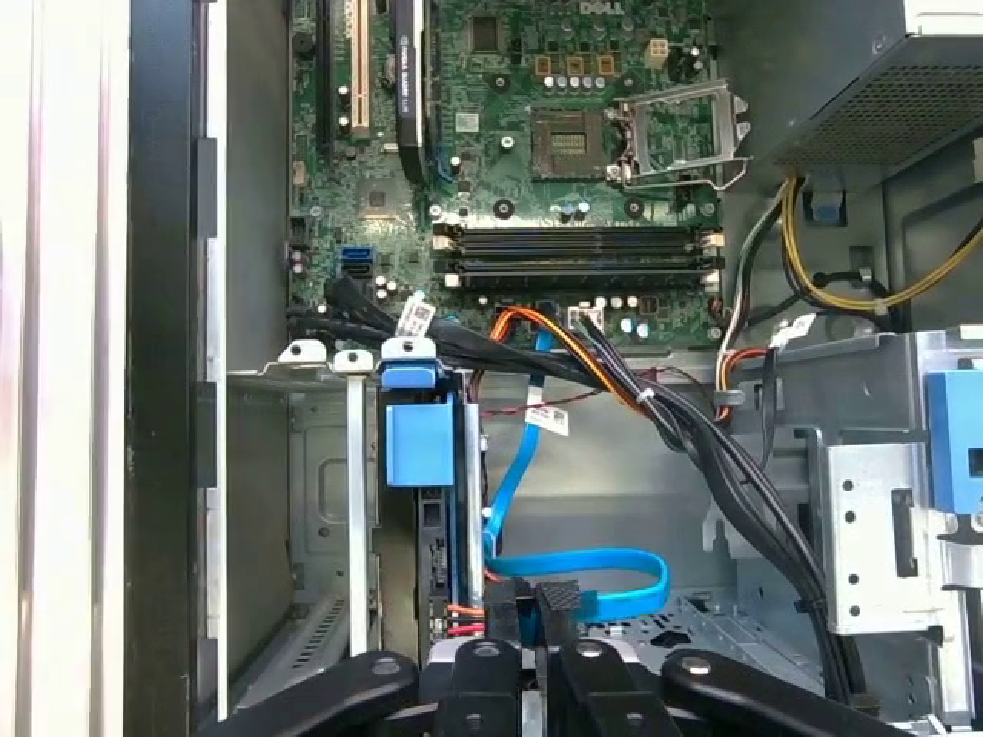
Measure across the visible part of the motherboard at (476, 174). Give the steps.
Physical size ≈ 23.6 cm
Opposite edges: (292, 174), (714, 174)
Size in the image = 714 - 292 = 422 px
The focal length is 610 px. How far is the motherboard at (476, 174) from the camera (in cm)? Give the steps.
Depth = focal length × physical size / size in the image = 610 × 23.6 / 422 = 34.1 cm
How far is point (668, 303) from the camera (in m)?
0.346
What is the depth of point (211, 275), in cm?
18.4
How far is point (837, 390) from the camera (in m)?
0.245
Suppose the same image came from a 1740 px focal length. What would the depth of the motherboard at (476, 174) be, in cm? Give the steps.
Depth = focal length × physical size / size in the image = 1740 × 23.6 / 422 = 97.3 cm
